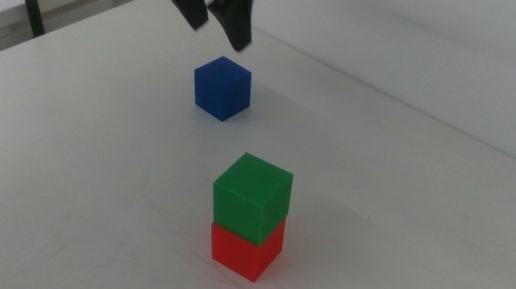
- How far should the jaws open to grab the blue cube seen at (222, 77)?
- About 2.8in.
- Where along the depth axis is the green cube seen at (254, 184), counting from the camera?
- About 17.8in.
